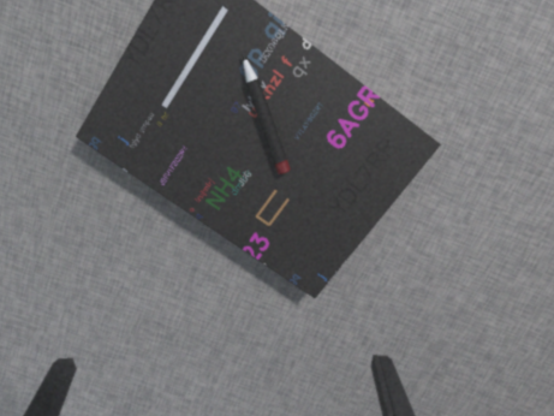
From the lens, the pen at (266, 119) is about 33.6 cm away.
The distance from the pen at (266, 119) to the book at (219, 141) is 3.9 cm.
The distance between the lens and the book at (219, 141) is 34.9 cm.
